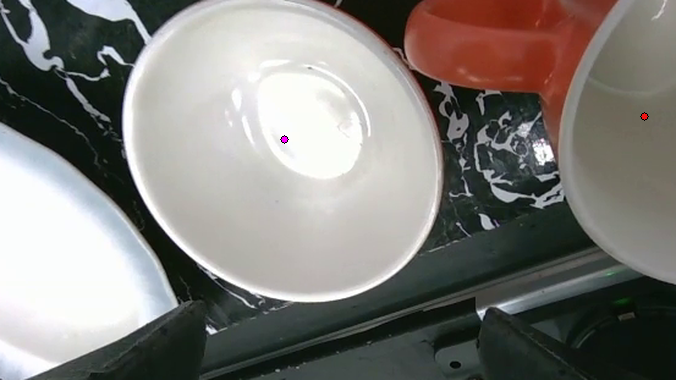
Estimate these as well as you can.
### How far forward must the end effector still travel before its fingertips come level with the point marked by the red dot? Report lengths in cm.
5.8 centimeters

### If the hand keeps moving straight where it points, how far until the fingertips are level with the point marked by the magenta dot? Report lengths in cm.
9.5 centimeters

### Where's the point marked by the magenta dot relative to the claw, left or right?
Left

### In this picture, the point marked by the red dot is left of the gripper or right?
Right

